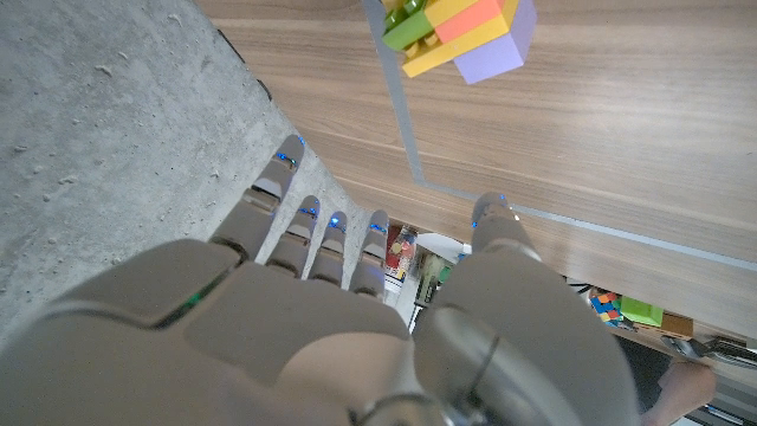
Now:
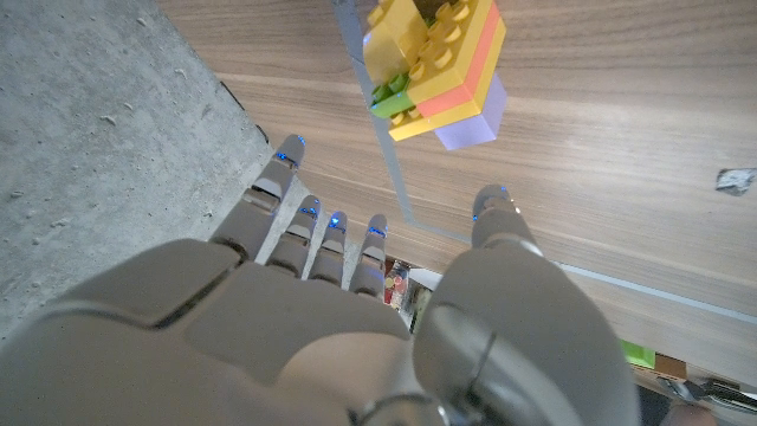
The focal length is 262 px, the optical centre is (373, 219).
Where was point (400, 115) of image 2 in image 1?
[415, 45]
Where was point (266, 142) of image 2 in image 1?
[269, 99]
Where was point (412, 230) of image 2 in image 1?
[421, 191]
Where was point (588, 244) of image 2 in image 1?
[608, 197]
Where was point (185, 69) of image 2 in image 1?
[179, 14]
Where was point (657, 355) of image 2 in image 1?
[664, 314]
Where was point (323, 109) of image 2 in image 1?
[328, 55]
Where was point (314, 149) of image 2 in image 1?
[318, 104]
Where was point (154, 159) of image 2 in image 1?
[155, 115]
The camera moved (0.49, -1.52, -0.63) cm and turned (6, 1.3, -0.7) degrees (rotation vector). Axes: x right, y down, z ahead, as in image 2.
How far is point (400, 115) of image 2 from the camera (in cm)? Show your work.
Match in image 1: (415, 45)
Lens distortion: small, but non-square pixels can throw off triangulation
Depth ~ 16.9 cm
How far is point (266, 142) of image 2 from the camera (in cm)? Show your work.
Match in image 1: (269, 99)
Lens distortion: small, but non-square pixels can throw off triangulation
Depth ~ 42.5 cm
